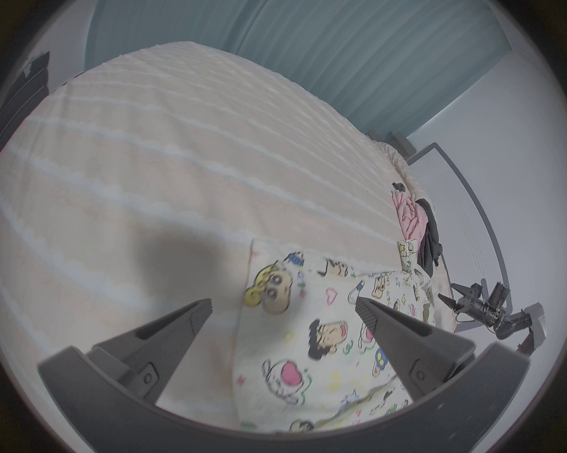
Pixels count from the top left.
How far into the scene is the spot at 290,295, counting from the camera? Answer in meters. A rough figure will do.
0.15 meters.
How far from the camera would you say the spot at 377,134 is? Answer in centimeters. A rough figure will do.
130 centimeters.
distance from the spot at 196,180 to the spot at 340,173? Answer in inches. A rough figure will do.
12 inches.
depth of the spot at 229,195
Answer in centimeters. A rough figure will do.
17 centimeters.
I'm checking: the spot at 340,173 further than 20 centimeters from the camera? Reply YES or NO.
YES.
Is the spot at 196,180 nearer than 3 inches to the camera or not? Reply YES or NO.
NO.
